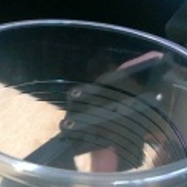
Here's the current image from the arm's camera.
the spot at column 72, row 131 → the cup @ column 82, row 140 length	0.5 cm.
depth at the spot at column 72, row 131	13.7 cm.
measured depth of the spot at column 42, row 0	104.4 cm.
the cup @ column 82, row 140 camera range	13.8 cm.
